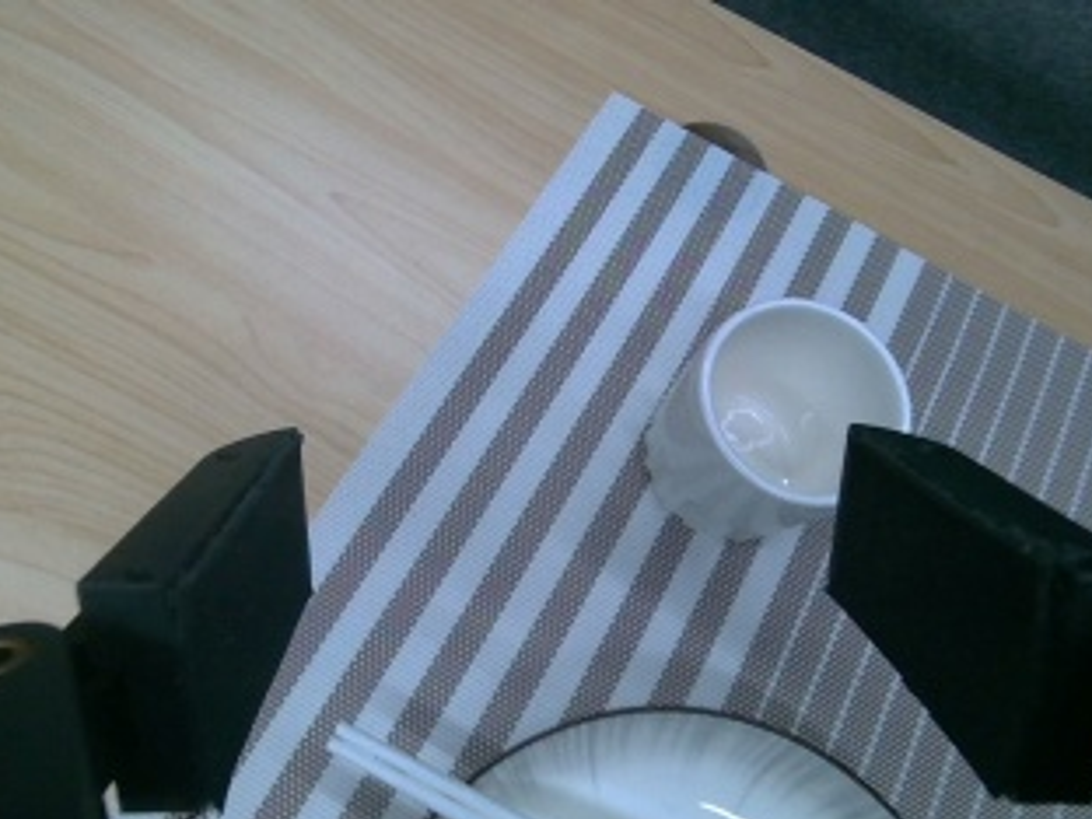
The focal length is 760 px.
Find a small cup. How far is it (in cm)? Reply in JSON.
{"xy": [792, 376], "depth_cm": 25.3}
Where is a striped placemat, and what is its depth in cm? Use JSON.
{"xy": [526, 607], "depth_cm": 25.9}
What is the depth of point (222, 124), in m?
0.31
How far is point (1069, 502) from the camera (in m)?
0.29
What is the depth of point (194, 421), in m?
0.27
